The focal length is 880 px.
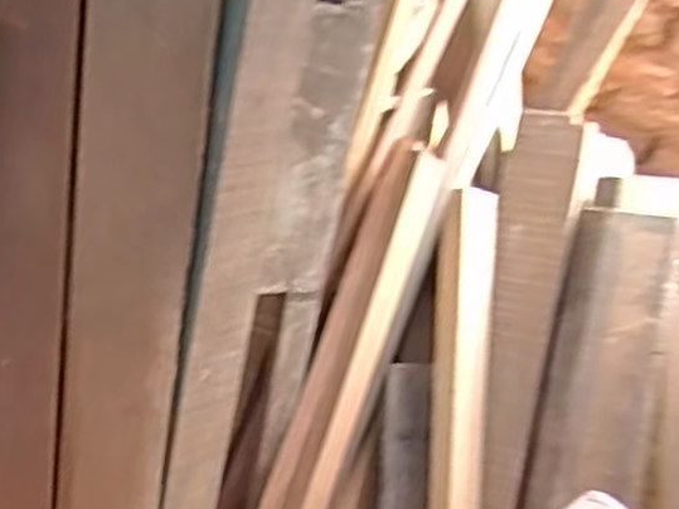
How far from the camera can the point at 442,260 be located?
1.42 meters

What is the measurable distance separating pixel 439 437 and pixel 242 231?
53.4 centimetres

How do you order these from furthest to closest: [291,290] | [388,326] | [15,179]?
1. [388,326]
2. [291,290]
3. [15,179]

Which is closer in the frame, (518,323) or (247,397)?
(247,397)

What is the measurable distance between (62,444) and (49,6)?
49.9cm

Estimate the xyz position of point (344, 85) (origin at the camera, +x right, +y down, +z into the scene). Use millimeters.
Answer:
(-2, -203, 1113)

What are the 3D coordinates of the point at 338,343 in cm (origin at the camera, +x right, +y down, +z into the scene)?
(-0.7, 13.0, 129.8)

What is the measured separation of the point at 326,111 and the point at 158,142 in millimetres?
253

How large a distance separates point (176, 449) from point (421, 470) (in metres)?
0.48

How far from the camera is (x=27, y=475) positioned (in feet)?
3.24

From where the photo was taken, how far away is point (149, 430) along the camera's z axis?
3.373 feet

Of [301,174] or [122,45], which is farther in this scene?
[301,174]

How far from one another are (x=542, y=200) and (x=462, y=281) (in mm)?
187

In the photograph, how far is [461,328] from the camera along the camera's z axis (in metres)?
1.41

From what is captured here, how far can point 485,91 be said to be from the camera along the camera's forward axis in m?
1.42

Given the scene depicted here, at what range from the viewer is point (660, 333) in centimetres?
149.6

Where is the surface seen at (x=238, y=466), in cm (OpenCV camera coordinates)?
(-15.2, 32.2, 131.1)

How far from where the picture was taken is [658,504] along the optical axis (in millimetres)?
1601

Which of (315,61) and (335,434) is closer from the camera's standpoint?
(315,61)

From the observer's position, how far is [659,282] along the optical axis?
1.46 metres

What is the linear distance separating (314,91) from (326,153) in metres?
0.08

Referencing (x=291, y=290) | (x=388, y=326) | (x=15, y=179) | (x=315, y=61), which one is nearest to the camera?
(x=15, y=179)

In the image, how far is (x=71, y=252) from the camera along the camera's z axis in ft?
3.07
